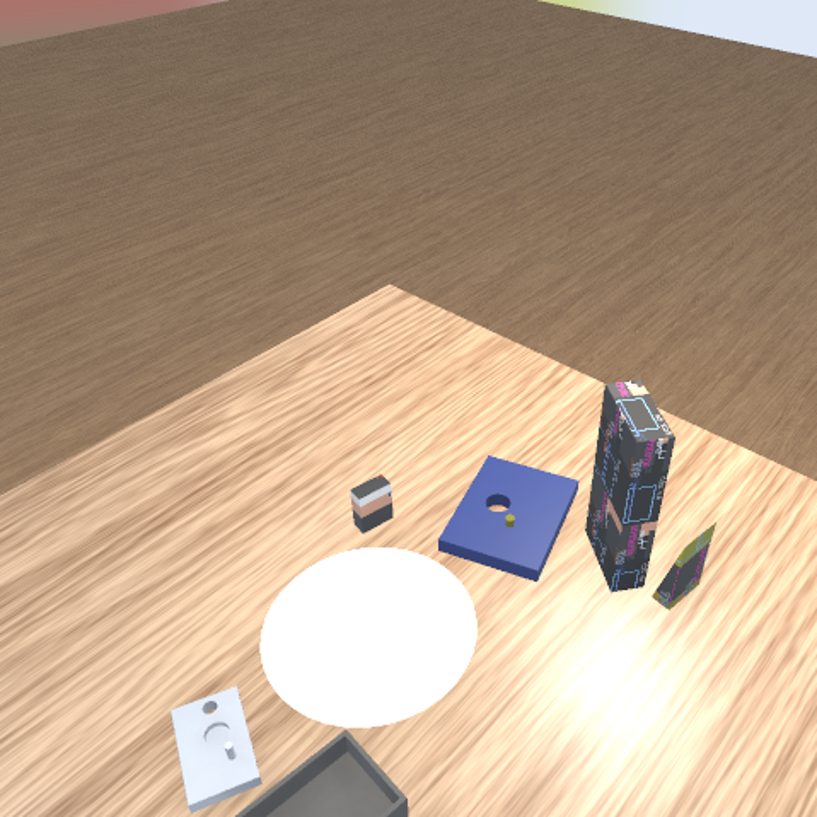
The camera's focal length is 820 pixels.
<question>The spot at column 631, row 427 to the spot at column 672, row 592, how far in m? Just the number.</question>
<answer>0.187</answer>
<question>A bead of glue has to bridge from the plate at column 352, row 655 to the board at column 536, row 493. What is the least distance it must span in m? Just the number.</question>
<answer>0.027</answer>
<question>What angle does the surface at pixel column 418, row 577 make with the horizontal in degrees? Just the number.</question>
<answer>20</answer>
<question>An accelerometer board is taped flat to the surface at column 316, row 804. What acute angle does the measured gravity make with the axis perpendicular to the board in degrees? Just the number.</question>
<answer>0</answer>
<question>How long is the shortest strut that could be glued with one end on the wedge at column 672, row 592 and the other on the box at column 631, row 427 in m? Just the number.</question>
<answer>0.013</answer>
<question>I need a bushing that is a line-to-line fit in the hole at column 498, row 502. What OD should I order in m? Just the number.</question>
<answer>0.028</answer>
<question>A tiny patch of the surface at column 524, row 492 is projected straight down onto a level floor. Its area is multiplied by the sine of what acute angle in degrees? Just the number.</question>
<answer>90</answer>
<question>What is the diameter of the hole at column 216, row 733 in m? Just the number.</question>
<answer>0.021</answer>
